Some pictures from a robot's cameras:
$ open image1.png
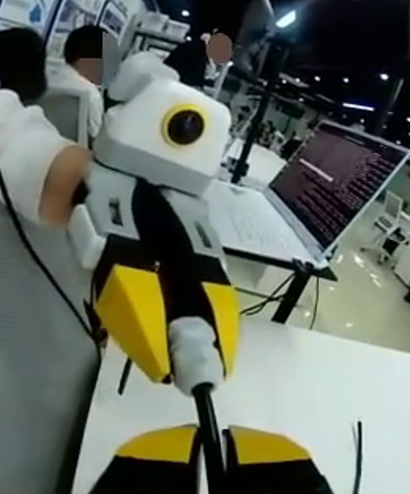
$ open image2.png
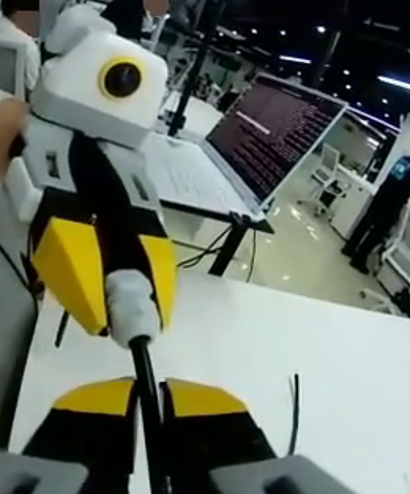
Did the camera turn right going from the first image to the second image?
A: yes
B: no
A
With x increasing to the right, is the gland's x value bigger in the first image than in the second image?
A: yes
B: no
A
